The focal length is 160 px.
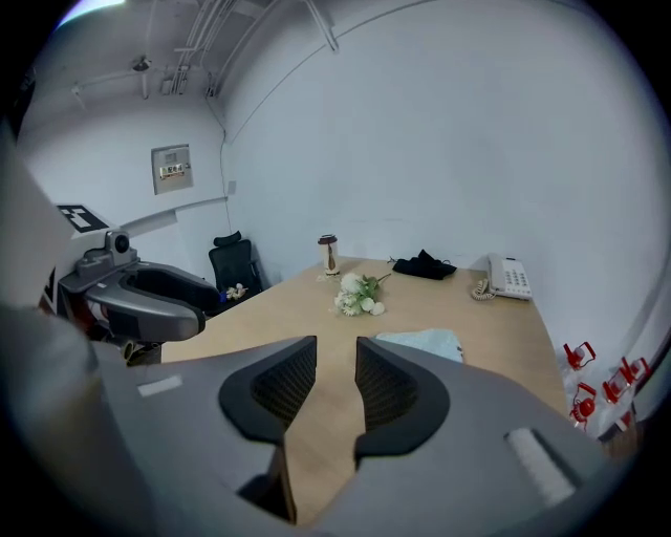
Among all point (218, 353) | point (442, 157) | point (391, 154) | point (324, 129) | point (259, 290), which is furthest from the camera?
point (259, 290)

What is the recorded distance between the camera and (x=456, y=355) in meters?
0.21

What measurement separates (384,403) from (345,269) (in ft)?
2.42

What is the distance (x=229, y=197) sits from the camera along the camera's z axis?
1.71 m

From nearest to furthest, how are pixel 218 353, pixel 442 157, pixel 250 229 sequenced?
pixel 218 353 < pixel 442 157 < pixel 250 229

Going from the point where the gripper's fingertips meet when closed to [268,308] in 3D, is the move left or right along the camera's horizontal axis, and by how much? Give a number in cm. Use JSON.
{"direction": "left", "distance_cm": 23.9}

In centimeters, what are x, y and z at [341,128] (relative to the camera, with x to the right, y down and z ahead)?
(3.0, -70.9, 69.0)

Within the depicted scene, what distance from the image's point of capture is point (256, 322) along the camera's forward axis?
48.0 centimetres

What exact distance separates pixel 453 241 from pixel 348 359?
62.0 cm

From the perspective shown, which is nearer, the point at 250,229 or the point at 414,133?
the point at 414,133

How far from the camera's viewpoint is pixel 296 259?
1.31 meters

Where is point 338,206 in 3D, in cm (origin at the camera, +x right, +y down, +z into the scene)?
(1.5, -32.8, 88.4)

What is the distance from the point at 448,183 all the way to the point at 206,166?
7.756ft

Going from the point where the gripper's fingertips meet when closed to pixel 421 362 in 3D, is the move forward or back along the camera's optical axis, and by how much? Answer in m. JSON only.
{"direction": "back", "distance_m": 0.037}

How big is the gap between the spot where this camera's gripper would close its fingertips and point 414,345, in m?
0.25

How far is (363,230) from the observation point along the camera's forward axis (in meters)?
0.84

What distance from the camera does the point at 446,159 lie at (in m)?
0.49

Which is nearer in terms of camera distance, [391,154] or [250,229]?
[391,154]

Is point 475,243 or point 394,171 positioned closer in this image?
point 475,243

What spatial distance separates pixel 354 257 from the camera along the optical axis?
93.7cm

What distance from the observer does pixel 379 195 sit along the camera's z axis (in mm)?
721

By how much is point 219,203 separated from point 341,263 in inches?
72.37

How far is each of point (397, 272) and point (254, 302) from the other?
2.063ft

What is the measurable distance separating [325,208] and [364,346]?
0.94 m

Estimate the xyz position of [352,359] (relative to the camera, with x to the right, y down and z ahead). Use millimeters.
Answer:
(38, 212, 317)

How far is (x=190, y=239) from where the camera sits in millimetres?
1468

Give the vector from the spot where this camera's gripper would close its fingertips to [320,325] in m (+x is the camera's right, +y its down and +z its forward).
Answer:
(-0.037, 0.127, 0.331)
